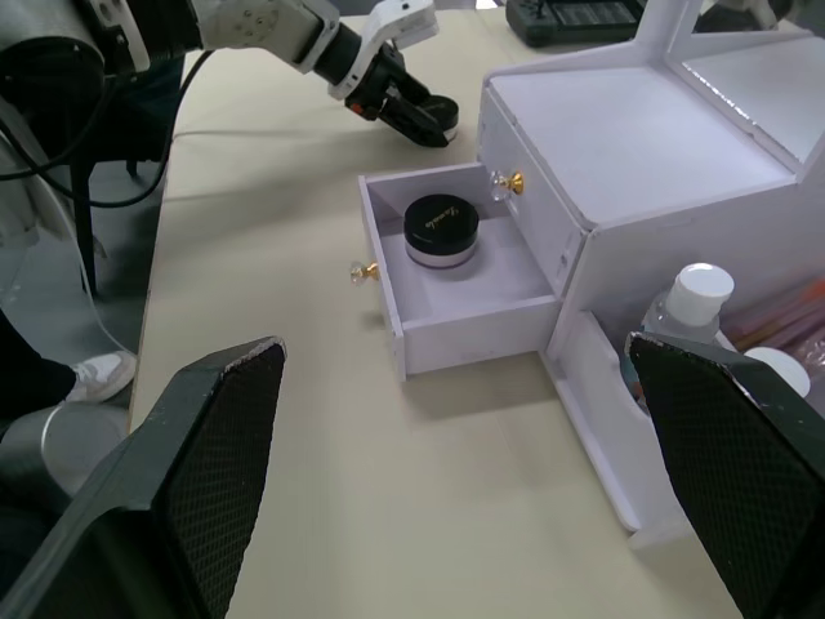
Operator: Looking at the round black compact near column 440, row 222, how wide is it?
a) 4.8 centimetres b) 1.9 centimetres c) 1.2 centimetres d) 3.1 centimetres
Robot: a)
